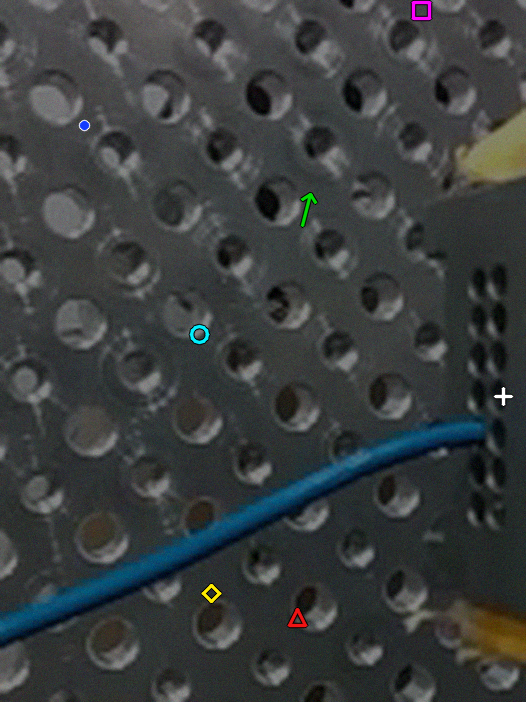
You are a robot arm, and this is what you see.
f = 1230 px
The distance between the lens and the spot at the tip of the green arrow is 24.3cm.
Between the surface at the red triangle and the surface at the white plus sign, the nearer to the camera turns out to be the surface at the white plus sign.
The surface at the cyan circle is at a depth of 23.6cm.
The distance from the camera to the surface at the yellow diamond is 23.6cm.
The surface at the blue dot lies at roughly 23.0cm from the camera.
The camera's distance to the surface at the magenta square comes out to 25.1cm.
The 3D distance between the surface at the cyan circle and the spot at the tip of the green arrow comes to 3.5cm.
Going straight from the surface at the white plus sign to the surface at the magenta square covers 15.1cm.
